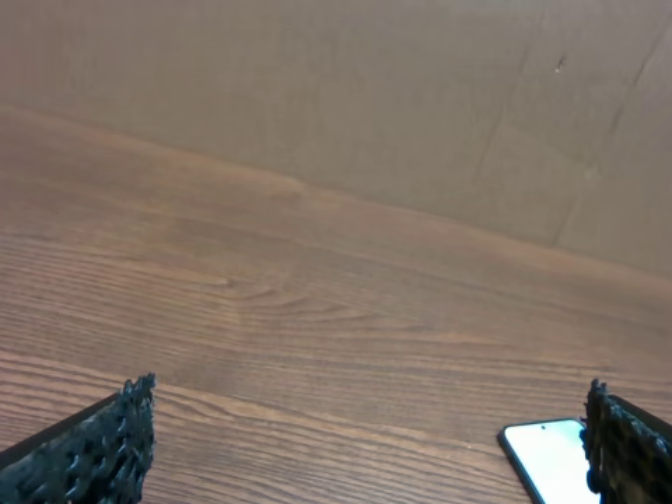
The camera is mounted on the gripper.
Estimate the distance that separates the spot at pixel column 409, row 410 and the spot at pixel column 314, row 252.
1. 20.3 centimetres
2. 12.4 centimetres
1. 20.3 centimetres
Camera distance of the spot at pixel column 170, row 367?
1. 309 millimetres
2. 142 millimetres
1. 309 millimetres
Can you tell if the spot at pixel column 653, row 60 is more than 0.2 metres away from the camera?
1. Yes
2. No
1. Yes
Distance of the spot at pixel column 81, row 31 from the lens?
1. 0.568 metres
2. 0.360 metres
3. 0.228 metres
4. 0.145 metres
1. 0.568 metres
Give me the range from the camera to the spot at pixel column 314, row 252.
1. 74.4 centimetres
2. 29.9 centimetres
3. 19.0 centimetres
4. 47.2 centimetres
4. 47.2 centimetres
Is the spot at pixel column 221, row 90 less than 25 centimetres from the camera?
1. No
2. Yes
1. No
